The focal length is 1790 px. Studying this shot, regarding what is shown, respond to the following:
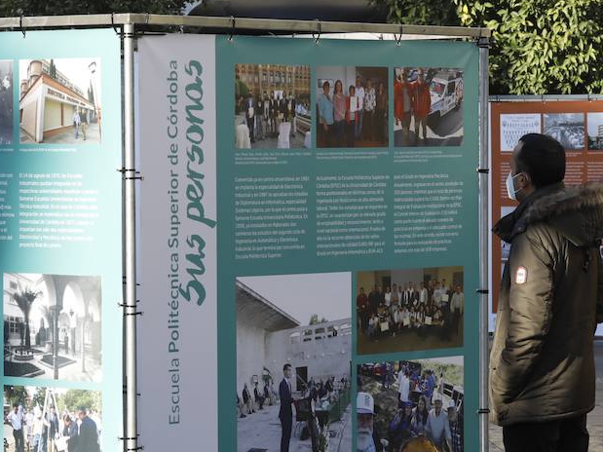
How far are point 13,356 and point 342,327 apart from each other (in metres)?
1.35

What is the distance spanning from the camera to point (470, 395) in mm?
7878

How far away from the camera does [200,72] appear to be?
7016 millimetres

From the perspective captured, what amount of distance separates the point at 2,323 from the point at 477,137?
223 centimetres

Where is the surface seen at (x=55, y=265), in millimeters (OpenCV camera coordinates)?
(-968, 155, 7044)

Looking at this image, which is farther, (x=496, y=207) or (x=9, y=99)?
(x=496, y=207)

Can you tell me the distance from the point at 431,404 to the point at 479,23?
1384 cm

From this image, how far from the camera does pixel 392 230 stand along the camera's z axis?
7.57 meters

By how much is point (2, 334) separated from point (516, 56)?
47.4ft

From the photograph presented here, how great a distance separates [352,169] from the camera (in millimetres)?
7432

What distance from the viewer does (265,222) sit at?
721 cm

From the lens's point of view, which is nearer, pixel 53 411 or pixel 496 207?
pixel 53 411

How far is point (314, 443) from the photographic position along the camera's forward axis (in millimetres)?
7378

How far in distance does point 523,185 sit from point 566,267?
385mm

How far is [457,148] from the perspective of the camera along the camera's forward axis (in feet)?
25.5

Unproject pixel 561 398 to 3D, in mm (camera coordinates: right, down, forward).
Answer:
(1011, 672, 6941)

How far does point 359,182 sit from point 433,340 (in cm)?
78

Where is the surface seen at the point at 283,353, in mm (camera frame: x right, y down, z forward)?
(-71, 517, 7282)

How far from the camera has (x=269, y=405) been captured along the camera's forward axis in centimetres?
727

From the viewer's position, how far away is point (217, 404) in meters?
7.13
